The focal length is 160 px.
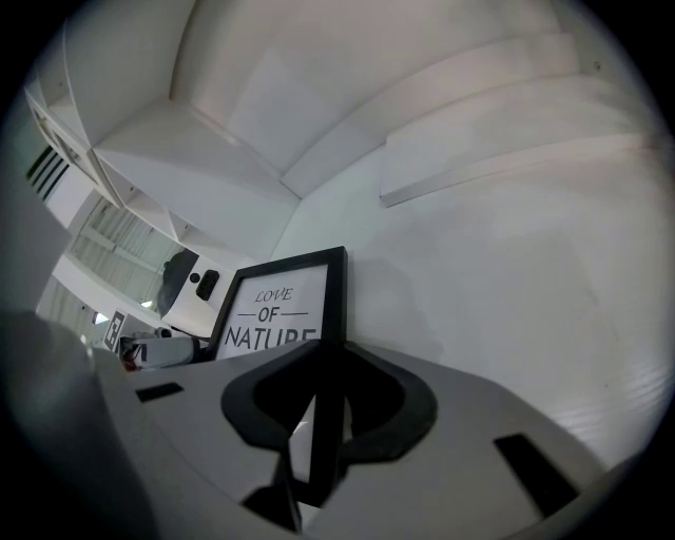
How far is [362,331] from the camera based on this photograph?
110mm

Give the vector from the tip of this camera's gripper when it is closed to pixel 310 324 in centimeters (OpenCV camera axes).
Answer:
(-1.3, -0.7, 1.6)

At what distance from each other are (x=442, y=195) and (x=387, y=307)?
0.10m

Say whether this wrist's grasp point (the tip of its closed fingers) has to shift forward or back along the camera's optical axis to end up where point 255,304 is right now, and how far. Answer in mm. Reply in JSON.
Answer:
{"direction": "forward", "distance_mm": 38}

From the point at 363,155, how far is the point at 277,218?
0.819 ft

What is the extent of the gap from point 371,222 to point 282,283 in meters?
0.11

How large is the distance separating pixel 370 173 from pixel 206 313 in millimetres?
941

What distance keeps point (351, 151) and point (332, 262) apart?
0.899ft

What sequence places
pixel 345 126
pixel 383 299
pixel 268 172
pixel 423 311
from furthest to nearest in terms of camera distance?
pixel 268 172 > pixel 345 126 > pixel 383 299 > pixel 423 311

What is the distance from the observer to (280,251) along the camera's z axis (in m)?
0.33

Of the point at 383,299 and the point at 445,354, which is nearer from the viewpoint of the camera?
the point at 445,354

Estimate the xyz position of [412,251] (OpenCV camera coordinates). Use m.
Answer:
(0.059, -0.011, 0.113)

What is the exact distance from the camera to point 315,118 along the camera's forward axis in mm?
249

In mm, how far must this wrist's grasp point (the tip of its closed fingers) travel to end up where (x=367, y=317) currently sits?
35

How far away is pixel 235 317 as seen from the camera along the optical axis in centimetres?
14.6

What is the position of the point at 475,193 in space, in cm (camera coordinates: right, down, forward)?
(10.7, -5.6, 9.2)

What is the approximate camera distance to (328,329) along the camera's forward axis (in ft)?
0.38

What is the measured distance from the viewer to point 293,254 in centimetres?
26.5

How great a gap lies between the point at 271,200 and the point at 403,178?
340mm

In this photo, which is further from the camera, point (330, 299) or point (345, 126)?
point (345, 126)

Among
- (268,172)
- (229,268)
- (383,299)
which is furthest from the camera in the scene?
(229,268)

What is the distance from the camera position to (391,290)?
11.1 cm

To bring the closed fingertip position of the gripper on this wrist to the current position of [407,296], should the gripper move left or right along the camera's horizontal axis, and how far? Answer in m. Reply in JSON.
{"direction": "right", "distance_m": 0.055}

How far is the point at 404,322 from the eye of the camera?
9.3 centimetres

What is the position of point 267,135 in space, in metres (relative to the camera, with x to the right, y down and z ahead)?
(-0.161, -0.311, 0.298)

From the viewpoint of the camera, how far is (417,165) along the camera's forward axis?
139mm

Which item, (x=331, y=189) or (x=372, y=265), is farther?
(x=331, y=189)
